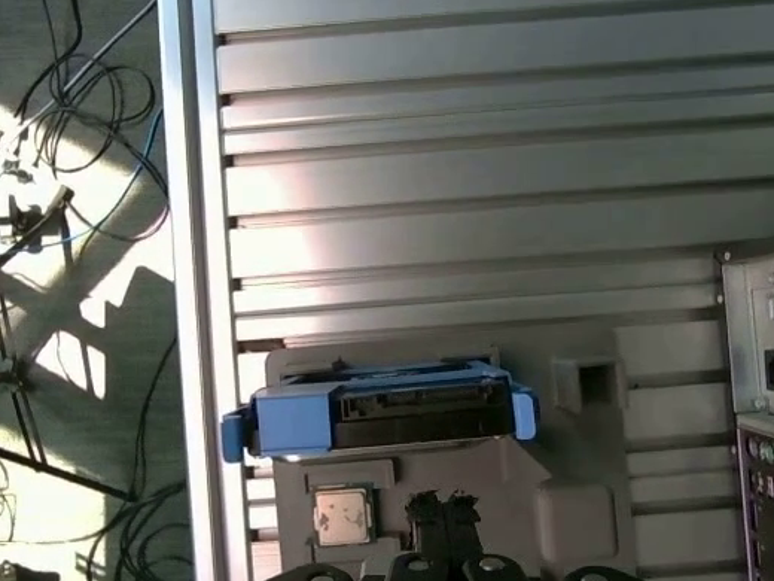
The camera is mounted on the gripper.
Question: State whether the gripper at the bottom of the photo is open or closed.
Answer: Closed, or very nearly so

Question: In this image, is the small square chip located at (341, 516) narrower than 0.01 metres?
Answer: No.

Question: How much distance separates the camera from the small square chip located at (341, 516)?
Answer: 0.349 metres.

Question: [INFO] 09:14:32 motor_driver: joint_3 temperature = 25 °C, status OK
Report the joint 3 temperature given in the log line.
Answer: The joint 3 temperature is 25 °C.

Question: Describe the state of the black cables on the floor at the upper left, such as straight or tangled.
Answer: Loosely coiled and tangled

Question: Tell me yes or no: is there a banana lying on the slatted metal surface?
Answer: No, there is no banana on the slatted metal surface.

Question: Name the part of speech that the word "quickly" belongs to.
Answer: The word "quickly" is an adverb.

